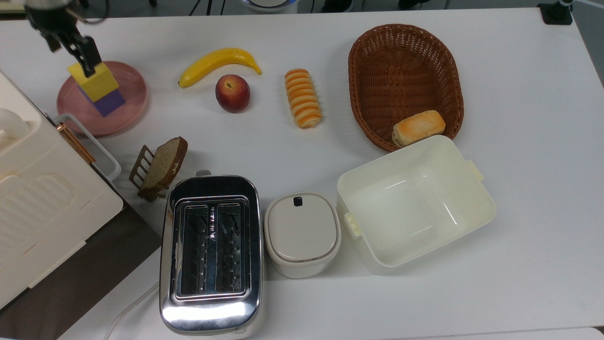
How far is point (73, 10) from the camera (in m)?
0.704
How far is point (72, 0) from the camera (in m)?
0.694
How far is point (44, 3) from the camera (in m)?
0.648
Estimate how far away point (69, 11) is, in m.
0.693
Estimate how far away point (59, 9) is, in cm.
67.6
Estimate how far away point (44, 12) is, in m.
0.670
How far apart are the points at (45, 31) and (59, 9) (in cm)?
9.9
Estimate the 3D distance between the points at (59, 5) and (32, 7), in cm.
4.0
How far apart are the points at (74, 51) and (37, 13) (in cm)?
8.9
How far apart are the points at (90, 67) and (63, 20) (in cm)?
9.0
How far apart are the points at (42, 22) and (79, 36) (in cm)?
5.6
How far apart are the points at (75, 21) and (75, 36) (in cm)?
2.5
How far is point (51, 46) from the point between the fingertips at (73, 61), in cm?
4.6
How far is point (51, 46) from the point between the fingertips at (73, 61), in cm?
4.6
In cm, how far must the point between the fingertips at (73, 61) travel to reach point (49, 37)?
5.7
